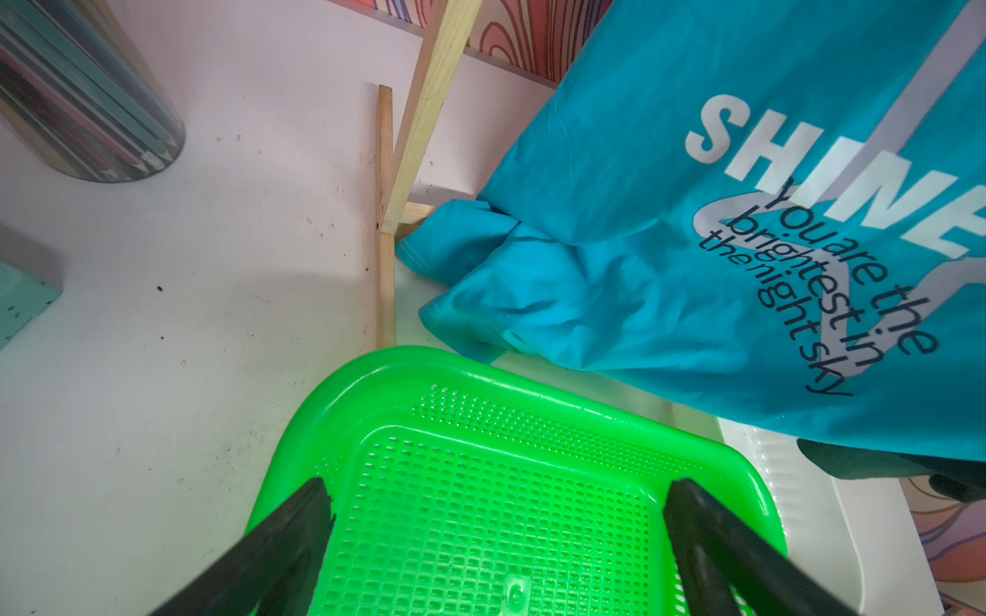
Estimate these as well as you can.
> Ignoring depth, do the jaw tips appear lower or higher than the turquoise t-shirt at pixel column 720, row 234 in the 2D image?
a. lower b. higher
a
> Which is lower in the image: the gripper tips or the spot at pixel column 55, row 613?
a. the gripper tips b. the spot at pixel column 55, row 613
b
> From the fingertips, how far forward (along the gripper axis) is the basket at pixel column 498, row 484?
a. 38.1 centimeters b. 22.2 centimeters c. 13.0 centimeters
c
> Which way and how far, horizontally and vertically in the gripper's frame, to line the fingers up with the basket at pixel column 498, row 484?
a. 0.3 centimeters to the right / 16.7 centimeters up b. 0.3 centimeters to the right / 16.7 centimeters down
b
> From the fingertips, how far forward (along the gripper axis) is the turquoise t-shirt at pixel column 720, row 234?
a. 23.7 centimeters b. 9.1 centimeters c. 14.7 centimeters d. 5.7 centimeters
c
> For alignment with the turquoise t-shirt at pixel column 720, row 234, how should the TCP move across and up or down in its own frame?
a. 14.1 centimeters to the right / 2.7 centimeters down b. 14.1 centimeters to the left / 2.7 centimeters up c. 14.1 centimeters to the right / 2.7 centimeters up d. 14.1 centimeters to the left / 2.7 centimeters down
c
